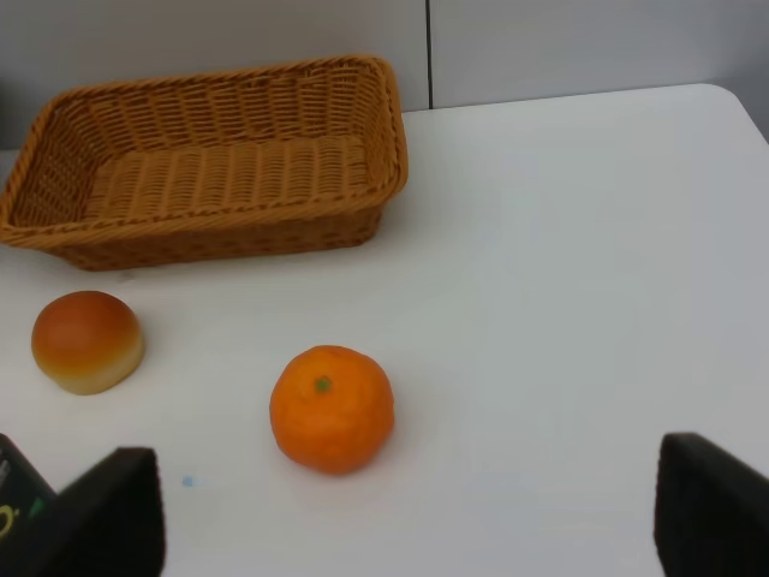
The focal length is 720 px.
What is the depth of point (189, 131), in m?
0.629
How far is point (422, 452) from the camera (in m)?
0.427
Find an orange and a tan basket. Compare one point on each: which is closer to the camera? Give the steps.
Orange: at (332, 411), depth ≈ 39.5 cm
Tan basket: at (270, 159), depth ≈ 62.4 cm
Comparison: 39.5 < 62.4
Closer to the camera: orange
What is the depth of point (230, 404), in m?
0.464
